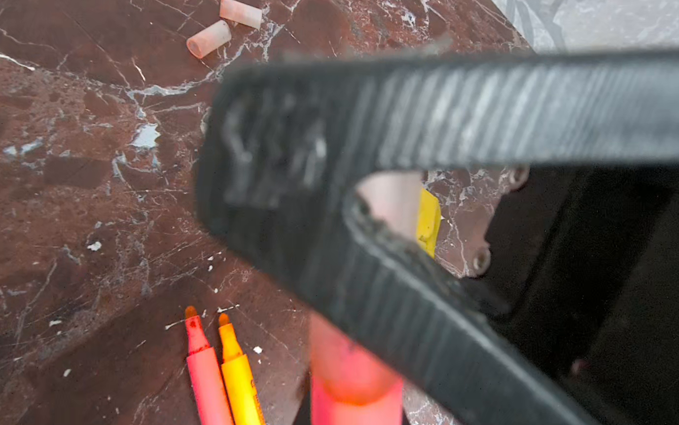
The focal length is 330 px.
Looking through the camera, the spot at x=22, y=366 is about 17.6 centimetres away.
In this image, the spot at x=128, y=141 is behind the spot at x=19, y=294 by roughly 5.0 centimetres.
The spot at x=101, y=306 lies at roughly 19.6 centimetres from the camera.
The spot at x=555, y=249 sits 6.1 centimetres from the camera.
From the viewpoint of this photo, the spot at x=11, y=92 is 21.9 centimetres away.
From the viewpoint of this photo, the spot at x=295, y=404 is 21.5 centimetres away.
